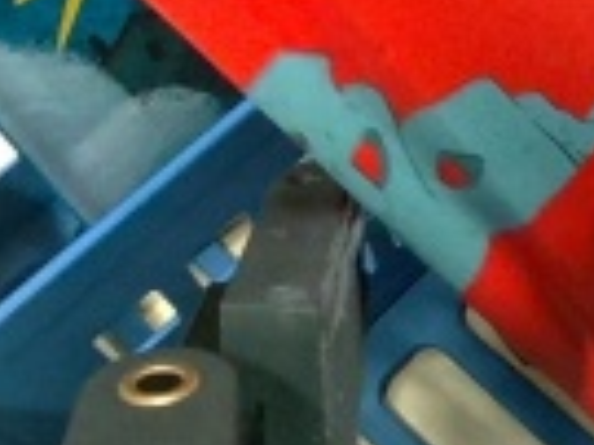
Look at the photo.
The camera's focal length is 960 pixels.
Is pixel (407, 33) at a shallower depth than pixel (116, 407)?
[1] Yes
[2] No
=> 2
Okay, how far behind pixel (336, 2) does pixel (55, 200) sit?
[1] 0.154 metres
[2] 0.104 metres
=> 1
camera to pixel (239, 28) distance pls
[1] 0.675 metres
[2] 0.340 metres
[3] 0.086 metres
[4] 0.171 metres
=> 3
Which of these two is further from the camera: pixel (2, 354), pixel (446, 420)?
[1] pixel (446, 420)
[2] pixel (2, 354)
=> 1
Tell me the distance between pixel (239, 28) and pixel (116, 407).
[1] 0.076 metres
[2] 0.036 metres
=> 2
